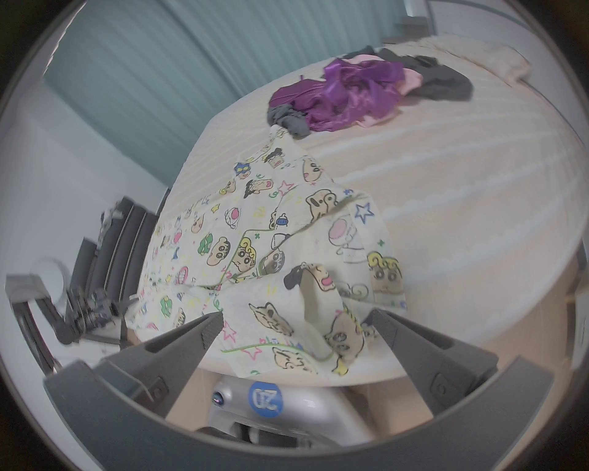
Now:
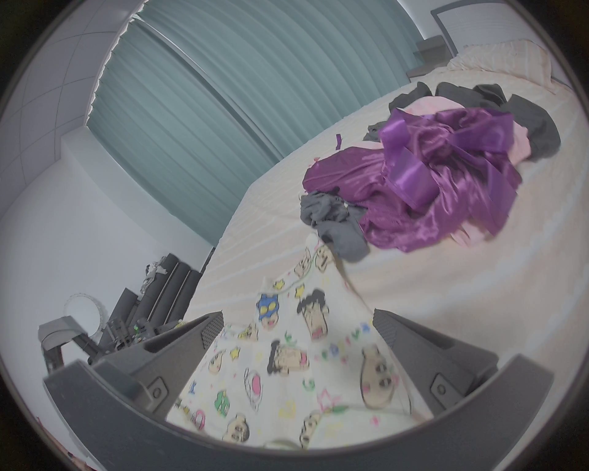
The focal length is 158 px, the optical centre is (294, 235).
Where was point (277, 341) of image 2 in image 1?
[250, 180]
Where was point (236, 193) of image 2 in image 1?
[194, 128]
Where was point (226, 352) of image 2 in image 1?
[208, 211]
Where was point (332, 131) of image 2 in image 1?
[297, 73]
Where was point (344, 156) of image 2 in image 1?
[300, 84]
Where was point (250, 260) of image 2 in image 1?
[222, 159]
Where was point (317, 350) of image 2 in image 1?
[277, 169]
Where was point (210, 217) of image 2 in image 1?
[165, 155]
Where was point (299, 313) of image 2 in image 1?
[265, 162]
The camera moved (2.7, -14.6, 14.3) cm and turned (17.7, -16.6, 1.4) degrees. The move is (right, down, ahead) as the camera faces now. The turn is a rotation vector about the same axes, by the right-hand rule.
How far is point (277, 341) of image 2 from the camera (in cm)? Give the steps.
Same point in image 1: (250, 180)
Lens distortion: too large to triangulate
Estimated depth: about 18.2 cm
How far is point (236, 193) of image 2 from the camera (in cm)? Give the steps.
Same point in image 1: (194, 128)
Lens distortion: too large to triangulate
Estimated depth: about 165.0 cm
